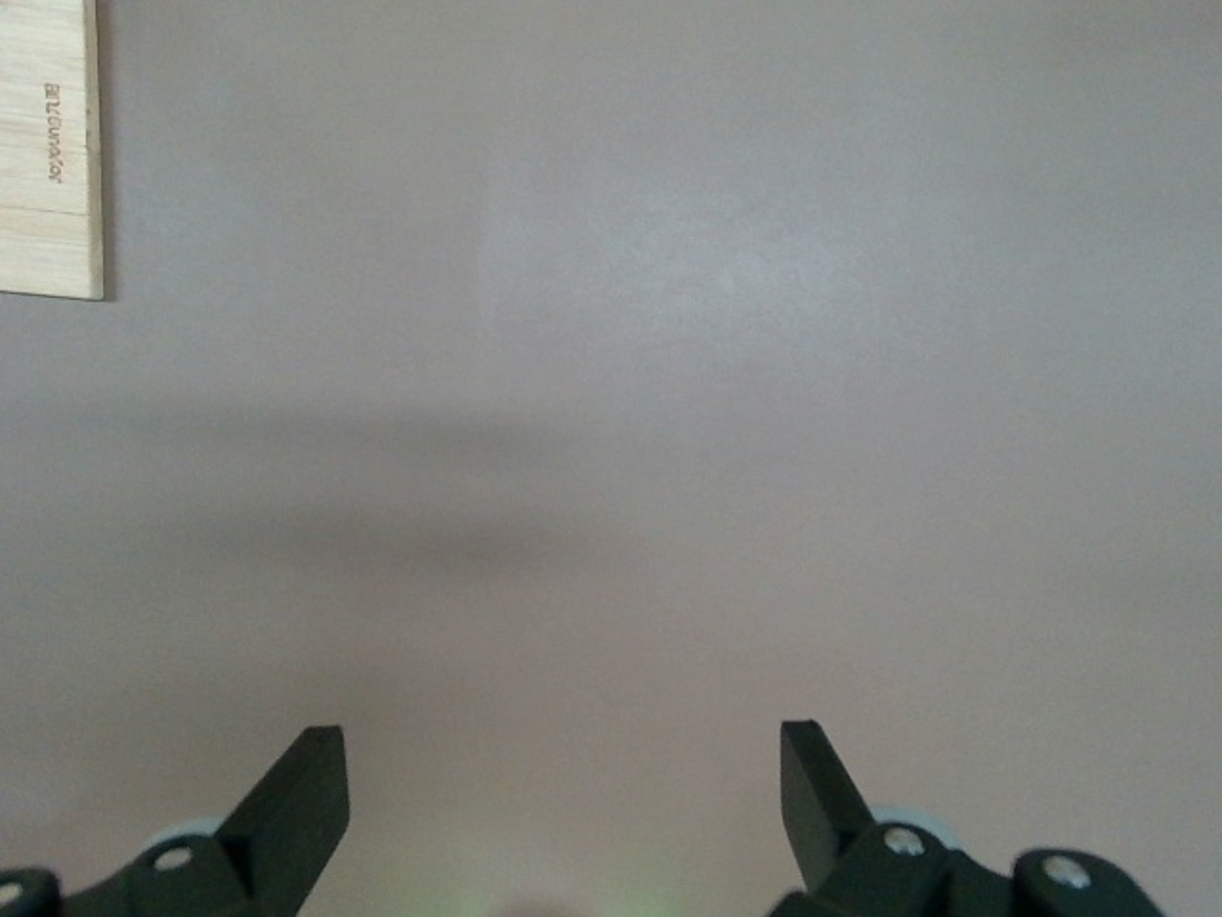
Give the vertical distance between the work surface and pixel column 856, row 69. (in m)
~0.000 m
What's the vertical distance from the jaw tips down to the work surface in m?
~0.464 m
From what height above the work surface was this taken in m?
~0.614 m
